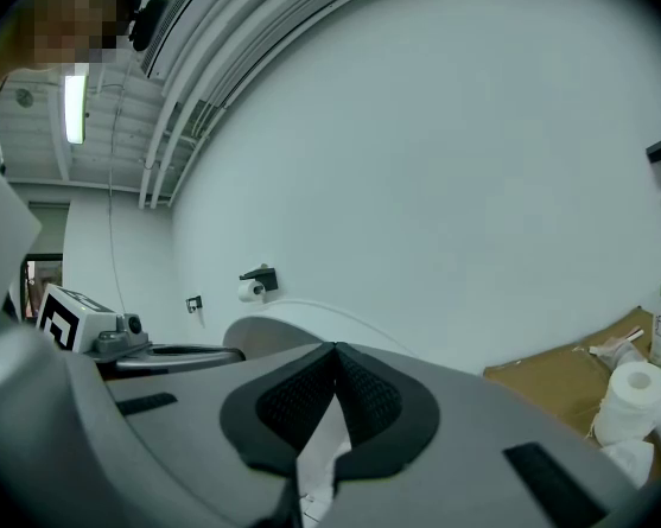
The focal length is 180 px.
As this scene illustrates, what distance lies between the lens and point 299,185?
2.259 feet

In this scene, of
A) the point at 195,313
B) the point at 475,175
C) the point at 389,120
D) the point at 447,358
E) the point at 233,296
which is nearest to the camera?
the point at 475,175

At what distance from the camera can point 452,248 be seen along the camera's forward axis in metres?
0.412

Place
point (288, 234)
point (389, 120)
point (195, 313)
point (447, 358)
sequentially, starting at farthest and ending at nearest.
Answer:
point (195, 313) → point (288, 234) → point (389, 120) → point (447, 358)

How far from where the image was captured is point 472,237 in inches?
15.04

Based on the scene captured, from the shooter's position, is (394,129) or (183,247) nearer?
(394,129)

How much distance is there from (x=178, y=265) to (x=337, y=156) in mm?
2252

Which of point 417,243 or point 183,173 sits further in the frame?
point 183,173

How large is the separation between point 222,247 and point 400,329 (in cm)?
112.7

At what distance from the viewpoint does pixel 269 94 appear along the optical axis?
0.808 meters

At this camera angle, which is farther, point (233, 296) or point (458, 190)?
point (233, 296)

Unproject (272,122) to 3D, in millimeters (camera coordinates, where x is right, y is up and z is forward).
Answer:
(-322, 762, 785)

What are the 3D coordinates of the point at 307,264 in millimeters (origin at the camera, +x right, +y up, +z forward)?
(-86, 0, 682)

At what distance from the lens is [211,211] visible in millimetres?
1185

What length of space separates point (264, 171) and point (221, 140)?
2.737ft

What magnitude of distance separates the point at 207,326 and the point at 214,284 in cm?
48.2

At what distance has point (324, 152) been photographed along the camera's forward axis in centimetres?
61.4

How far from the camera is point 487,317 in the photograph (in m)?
0.367

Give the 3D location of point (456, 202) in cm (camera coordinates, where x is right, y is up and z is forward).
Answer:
(33.3, 16.1, 39.7)

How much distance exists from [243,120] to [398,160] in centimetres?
116.8

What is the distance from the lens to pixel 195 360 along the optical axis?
0.120 m

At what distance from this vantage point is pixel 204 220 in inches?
49.80

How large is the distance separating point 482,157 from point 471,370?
1.942 ft
